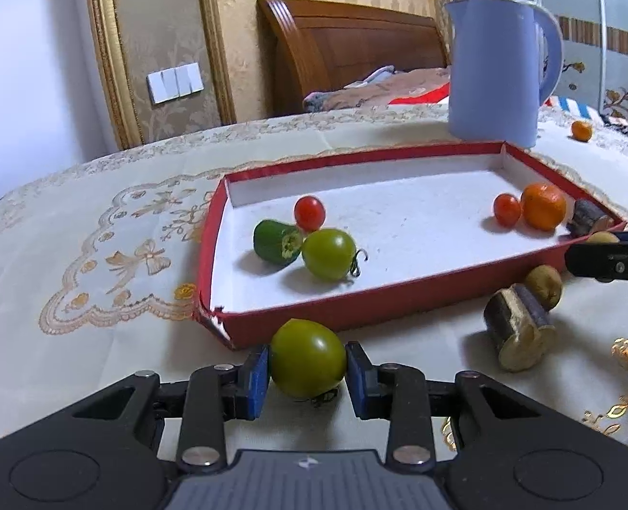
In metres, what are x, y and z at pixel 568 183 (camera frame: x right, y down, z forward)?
(0.241, -0.069, 0.275)

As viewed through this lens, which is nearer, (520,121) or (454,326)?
(454,326)

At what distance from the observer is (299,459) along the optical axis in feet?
0.19

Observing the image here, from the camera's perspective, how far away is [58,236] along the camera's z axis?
0.35 metres

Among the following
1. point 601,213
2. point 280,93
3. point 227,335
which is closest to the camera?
point 227,335

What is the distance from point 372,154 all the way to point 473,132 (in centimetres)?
22.8

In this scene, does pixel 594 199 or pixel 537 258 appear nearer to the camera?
pixel 537 258

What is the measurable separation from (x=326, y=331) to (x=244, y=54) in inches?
47.90

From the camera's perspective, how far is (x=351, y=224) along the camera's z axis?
29.6cm

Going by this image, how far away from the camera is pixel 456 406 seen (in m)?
0.09

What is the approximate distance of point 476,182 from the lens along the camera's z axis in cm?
34.5

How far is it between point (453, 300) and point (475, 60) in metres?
0.40

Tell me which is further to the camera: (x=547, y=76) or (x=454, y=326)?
(x=547, y=76)

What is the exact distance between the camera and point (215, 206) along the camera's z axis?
0.934ft

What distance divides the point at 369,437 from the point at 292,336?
0.194 feet

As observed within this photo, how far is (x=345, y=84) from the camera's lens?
138.4 centimetres

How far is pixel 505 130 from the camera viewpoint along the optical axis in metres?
0.44

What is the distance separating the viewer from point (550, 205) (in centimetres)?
25.1

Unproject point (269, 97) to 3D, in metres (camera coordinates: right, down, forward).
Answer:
(-0.162, -0.586, 1.242)

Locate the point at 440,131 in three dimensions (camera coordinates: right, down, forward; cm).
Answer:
(20.0, -19.5, 52.0)

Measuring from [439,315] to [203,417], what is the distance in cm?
16.2

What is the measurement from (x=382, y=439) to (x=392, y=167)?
27.4 centimetres

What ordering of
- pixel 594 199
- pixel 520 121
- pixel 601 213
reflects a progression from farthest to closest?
pixel 520 121
pixel 594 199
pixel 601 213
